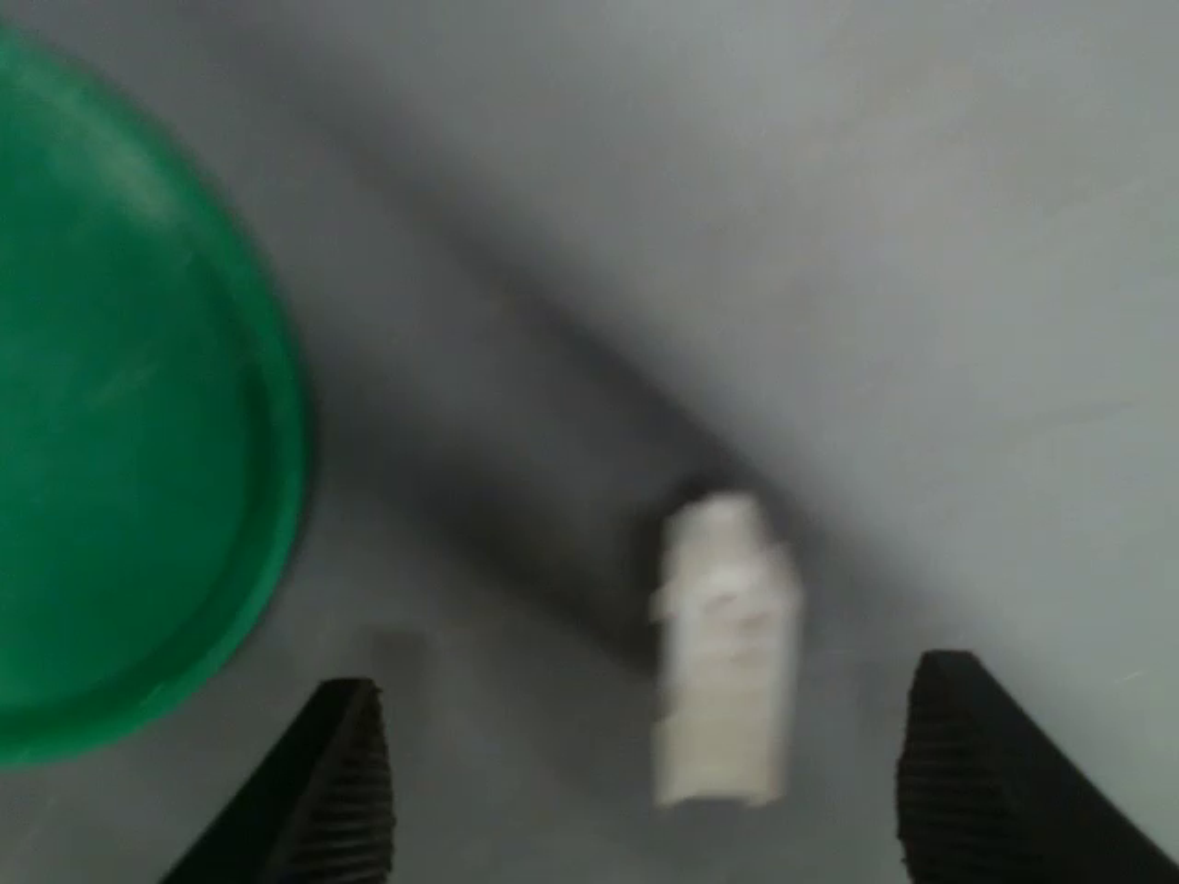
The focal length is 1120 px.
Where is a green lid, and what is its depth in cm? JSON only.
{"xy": [115, 428], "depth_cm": 13.0}
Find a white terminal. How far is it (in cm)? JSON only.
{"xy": [724, 649], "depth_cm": 11.7}
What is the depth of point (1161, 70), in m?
0.119
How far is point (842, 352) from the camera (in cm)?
12.9
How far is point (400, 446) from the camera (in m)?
0.134
